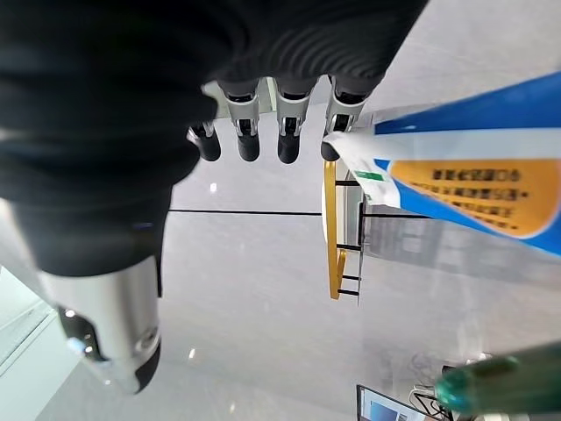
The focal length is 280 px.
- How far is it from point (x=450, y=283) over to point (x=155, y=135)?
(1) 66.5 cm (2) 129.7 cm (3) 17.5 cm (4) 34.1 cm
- (1)
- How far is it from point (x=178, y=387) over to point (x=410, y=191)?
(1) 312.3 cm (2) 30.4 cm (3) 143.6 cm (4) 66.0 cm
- (3)
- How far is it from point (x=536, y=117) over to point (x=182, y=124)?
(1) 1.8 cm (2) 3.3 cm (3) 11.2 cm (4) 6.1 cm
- (3)
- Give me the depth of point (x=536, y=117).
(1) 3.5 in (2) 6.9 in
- (1)
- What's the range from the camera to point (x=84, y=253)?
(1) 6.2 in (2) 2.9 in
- (2)
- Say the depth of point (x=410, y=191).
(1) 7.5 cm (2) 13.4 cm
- (2)
